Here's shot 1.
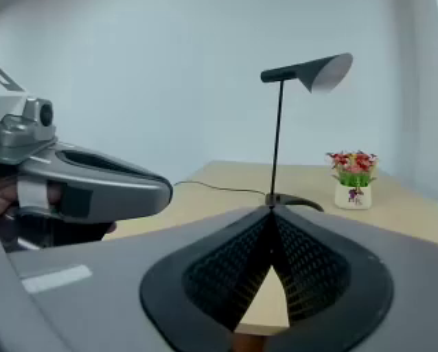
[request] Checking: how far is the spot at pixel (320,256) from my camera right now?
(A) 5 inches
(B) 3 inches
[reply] (B) 3 inches
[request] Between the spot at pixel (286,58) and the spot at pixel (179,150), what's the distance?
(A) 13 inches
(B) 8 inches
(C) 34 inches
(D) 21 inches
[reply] (C) 34 inches
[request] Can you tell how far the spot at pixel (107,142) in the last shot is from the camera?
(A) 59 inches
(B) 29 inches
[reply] (A) 59 inches
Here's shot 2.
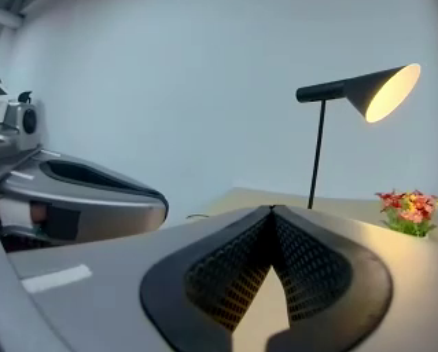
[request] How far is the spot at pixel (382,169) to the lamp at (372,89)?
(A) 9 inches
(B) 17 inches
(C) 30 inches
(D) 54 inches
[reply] (C) 30 inches
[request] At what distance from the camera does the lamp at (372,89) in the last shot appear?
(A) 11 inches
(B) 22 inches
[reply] (A) 11 inches
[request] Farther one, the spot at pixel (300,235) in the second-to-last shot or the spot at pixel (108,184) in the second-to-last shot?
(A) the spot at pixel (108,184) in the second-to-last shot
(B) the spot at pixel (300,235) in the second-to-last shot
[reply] (A) the spot at pixel (108,184) in the second-to-last shot
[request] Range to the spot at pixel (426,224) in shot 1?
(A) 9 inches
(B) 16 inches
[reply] (B) 16 inches
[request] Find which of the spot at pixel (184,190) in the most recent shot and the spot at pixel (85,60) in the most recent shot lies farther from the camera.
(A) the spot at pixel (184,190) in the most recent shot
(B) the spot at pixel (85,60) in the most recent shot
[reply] (B) the spot at pixel (85,60) in the most recent shot
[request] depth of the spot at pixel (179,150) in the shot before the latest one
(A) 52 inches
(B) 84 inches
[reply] (A) 52 inches
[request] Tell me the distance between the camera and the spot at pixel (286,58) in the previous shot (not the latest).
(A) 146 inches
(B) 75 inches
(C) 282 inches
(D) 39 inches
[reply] (D) 39 inches
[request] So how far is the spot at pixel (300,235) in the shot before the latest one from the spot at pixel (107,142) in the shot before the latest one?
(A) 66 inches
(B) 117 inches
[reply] (A) 66 inches
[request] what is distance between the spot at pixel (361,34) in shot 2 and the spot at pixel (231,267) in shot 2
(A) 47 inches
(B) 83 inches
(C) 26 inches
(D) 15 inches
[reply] (A) 47 inches
